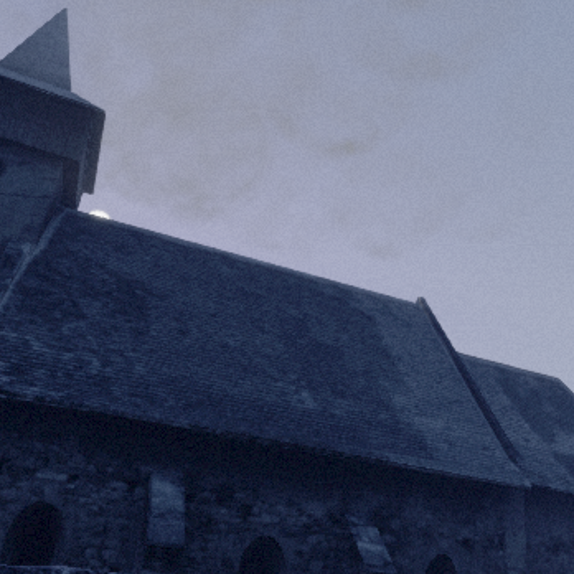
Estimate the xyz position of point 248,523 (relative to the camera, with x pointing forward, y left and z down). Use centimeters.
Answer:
(1038, 80, 483)

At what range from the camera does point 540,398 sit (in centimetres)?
1827

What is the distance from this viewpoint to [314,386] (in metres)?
13.0

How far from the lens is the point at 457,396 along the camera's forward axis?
49.9 feet

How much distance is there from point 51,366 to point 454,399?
421 inches

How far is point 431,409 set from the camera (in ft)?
46.5

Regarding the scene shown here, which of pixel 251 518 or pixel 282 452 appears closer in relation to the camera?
pixel 251 518

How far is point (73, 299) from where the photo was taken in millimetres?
12167

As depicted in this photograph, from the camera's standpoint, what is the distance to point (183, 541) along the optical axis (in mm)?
8735

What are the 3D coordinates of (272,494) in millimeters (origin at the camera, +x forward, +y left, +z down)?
(10773, 314, 4364)

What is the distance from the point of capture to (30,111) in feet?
46.3

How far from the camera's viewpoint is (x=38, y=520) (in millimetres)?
9254

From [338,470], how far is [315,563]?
1947mm

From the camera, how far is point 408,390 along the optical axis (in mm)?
14521

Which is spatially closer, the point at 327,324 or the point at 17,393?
the point at 17,393

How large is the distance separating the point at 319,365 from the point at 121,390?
5.43 m

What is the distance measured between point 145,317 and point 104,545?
5.24 metres

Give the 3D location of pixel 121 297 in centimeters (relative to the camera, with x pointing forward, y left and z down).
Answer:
(1294, 415, 32)

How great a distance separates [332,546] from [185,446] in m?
3.80

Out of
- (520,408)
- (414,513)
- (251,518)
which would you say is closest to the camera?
(251,518)

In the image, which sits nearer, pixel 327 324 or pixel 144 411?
pixel 144 411

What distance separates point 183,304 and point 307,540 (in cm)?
650

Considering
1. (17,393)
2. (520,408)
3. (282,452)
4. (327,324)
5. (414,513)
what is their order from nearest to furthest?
1. (17,393)
2. (282,452)
3. (414,513)
4. (327,324)
5. (520,408)
